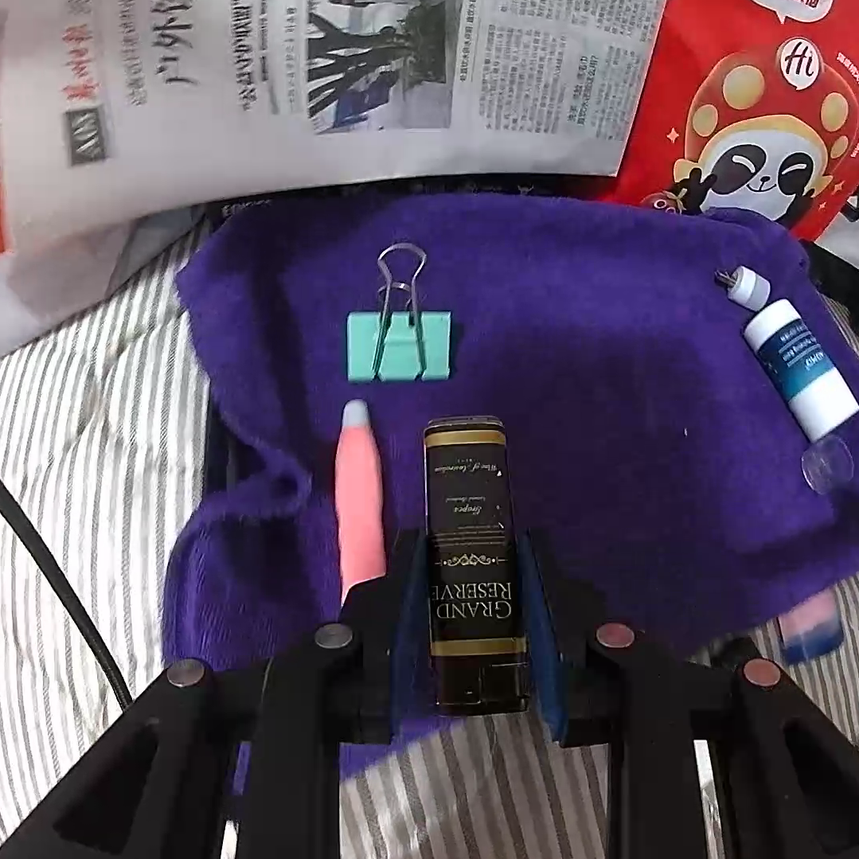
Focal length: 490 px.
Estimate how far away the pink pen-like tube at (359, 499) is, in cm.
17.0
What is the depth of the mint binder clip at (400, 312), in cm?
19.7
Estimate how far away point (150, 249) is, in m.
0.209
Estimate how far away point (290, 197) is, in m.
0.197
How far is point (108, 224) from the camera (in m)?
0.105
